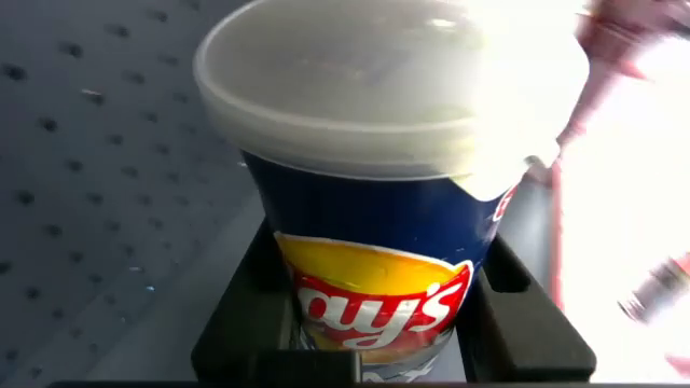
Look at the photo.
Prompt: Identify whichever of point (648,314) and point (591,102) lies farther from the camera. Format: JSON
Response: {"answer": "point (648,314)"}

Prompt: If you stretched a string from point (648,314) straight to point (23,220), how long would it be, in meters? Roughly is fine. Format: JSON
Response: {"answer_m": 0.85}

Prompt: Hey, which is nearer the camera, point (175,291) or point (23,220)? Format: JSON
Response: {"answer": "point (23,220)"}

Prompt: Which sits closer to the camera, point (79,293) or point (511,223), in this frame? Format: JSON
Response: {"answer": "point (79,293)"}

Prompt: How long would a straight line from point (175,291) to point (79,293) be, in meters? Roughly is fine. Format: JSON
Response: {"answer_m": 0.07}

